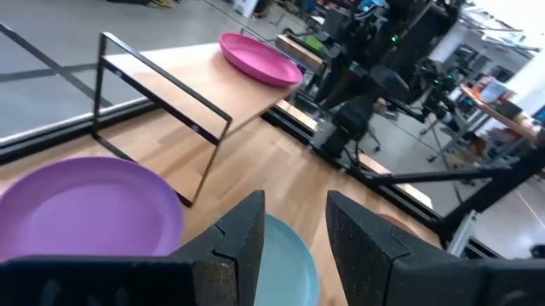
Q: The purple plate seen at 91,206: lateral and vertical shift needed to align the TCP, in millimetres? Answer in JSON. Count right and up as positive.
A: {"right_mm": -248, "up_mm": -129}
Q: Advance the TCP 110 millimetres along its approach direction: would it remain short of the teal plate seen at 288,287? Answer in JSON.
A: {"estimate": true}
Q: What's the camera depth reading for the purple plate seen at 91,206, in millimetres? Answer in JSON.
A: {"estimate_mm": 355}
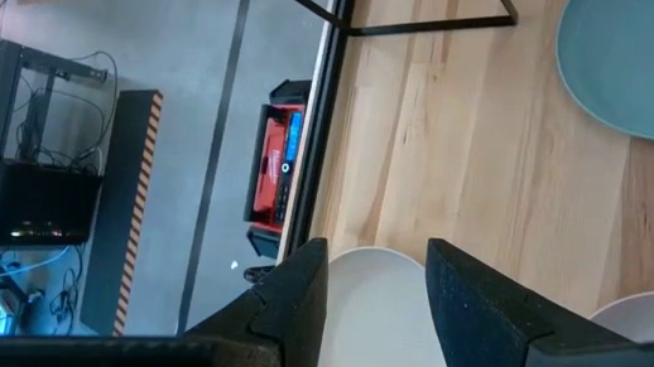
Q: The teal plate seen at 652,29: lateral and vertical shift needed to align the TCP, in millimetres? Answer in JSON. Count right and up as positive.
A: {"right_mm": 248, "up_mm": 64}
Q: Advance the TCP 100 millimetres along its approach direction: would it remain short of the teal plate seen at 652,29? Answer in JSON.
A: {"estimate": true}
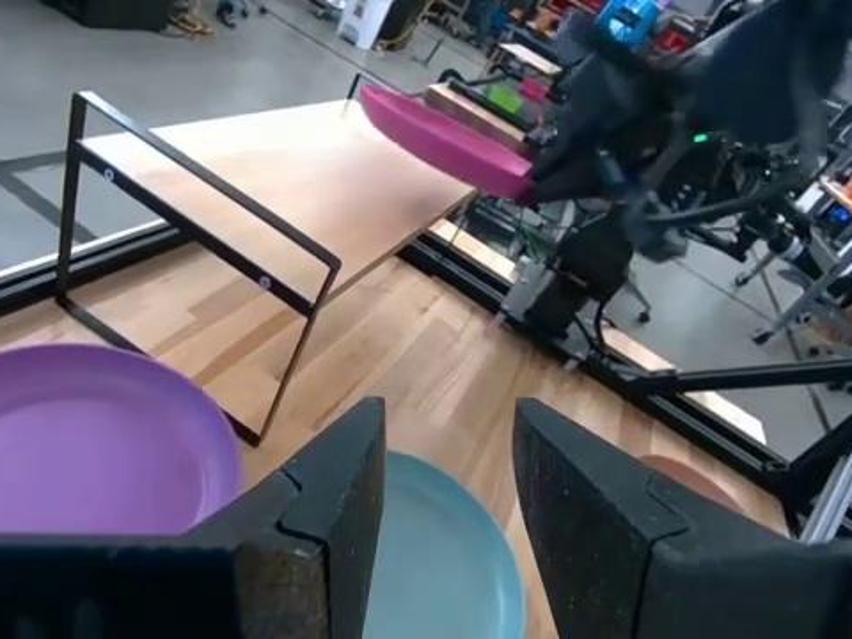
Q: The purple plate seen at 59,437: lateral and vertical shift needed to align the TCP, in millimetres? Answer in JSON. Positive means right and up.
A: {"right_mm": -234, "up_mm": -138}
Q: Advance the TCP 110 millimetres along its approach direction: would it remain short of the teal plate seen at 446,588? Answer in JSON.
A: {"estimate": true}
